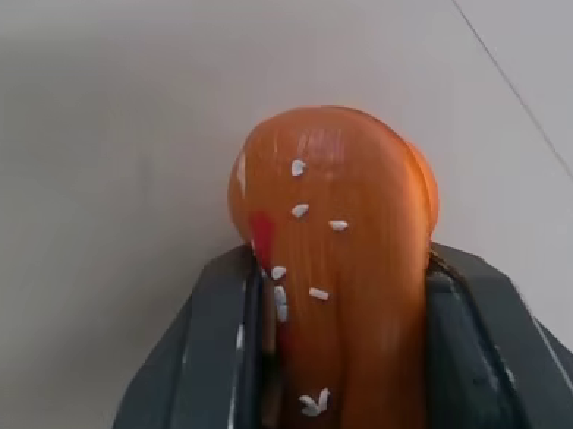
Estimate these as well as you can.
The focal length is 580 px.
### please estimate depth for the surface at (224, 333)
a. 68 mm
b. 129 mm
a.

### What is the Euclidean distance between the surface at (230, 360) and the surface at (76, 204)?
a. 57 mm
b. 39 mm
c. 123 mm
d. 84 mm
a.

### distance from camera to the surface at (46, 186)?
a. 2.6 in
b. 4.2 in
b.

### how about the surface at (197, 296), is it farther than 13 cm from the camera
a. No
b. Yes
a.

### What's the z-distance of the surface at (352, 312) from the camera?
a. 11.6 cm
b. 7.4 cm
b.

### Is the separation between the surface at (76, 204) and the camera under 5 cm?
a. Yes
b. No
b.

